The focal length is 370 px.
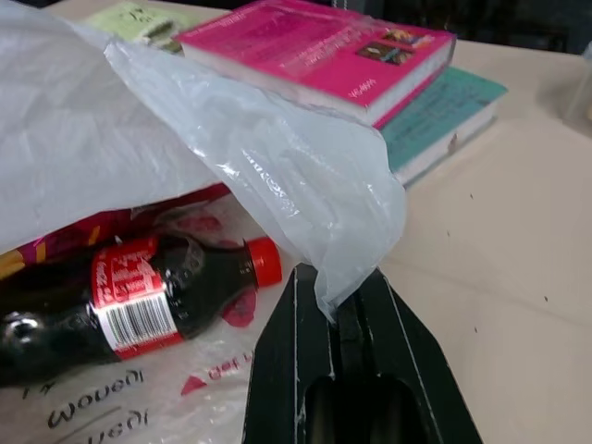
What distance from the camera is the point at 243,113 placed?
0.291 feet

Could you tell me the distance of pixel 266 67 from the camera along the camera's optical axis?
314 millimetres

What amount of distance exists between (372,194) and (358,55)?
0.278 metres

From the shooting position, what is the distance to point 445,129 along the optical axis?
0.962 ft

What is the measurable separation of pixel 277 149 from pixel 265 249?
0.379ft

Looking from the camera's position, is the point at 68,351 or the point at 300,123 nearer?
the point at 300,123

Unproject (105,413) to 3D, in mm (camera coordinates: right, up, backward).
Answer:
(-90, -93, -176)

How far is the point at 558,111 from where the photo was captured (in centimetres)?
35.3

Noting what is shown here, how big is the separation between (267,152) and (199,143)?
17 millimetres

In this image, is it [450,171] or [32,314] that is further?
[450,171]

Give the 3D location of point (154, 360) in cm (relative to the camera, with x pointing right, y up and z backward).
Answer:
(-7.3, -7.3, -19.2)

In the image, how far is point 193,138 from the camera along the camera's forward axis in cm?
8.8

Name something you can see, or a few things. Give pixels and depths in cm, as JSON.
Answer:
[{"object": "teal book", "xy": [435, 121], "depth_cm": 29.9}]

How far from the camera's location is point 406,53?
1.031 ft

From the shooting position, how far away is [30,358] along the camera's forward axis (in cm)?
16.3

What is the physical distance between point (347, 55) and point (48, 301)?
287mm

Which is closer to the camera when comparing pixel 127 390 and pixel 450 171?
pixel 127 390

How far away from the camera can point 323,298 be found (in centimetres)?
7.0
